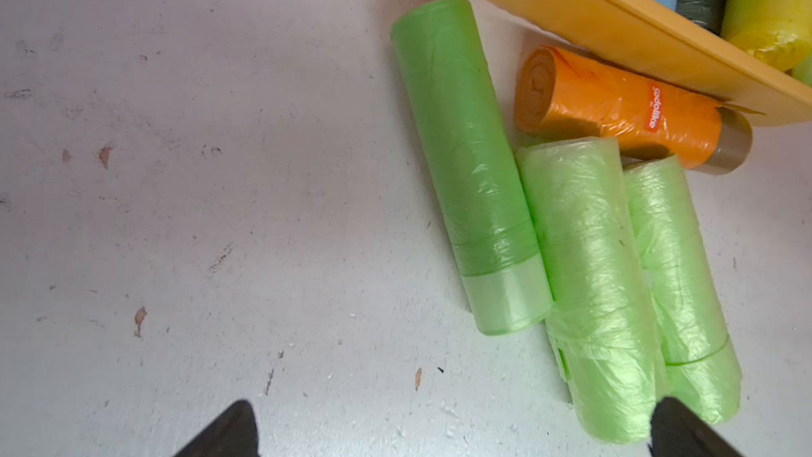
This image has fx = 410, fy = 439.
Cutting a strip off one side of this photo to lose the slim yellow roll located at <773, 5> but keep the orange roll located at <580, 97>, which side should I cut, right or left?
right

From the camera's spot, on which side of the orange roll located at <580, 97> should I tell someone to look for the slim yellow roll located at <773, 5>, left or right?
right

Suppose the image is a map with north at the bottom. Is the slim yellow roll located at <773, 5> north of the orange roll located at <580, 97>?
no

